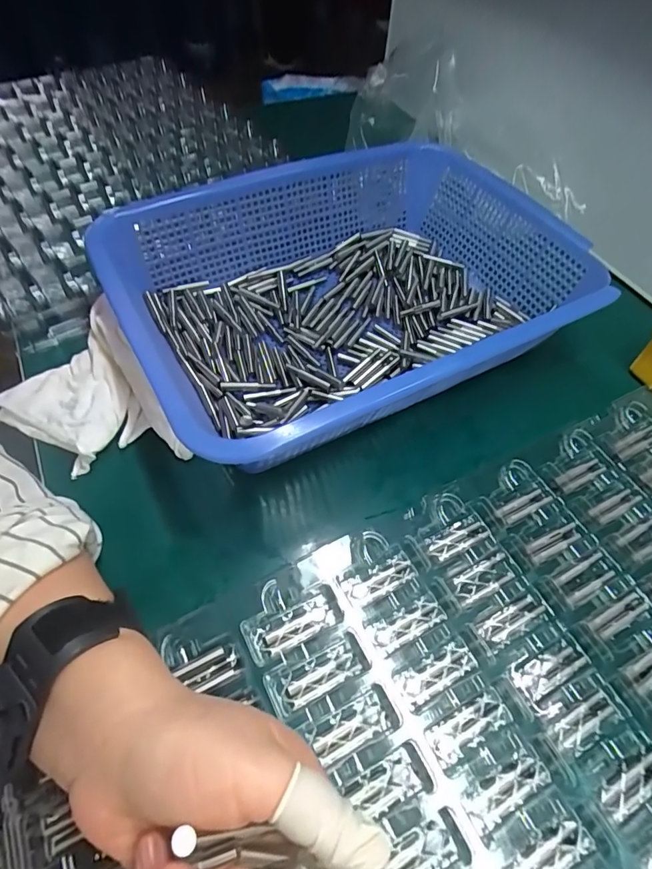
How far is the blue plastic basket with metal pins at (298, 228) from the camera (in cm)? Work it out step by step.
Edge pixels: (169, 426), (588, 240)
True span ≈ 38.8 cm
Span in pixels = √((588 − 169)² + (426 − 240)²) = 458 px
Focal length ≈ 470 px
Depth = focal length × true span ÷ span in pixels = 470 × 38.8 ÷ 458 = 39.8 cm
